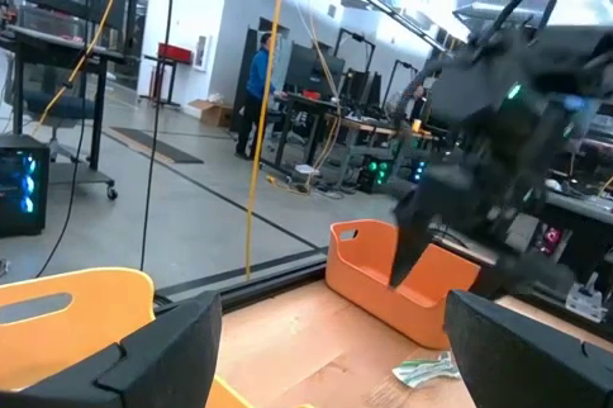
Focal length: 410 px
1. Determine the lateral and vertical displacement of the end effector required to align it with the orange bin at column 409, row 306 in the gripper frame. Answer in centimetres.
right: 11.8 cm; down: 17.8 cm
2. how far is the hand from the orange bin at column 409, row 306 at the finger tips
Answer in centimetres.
37.4 cm
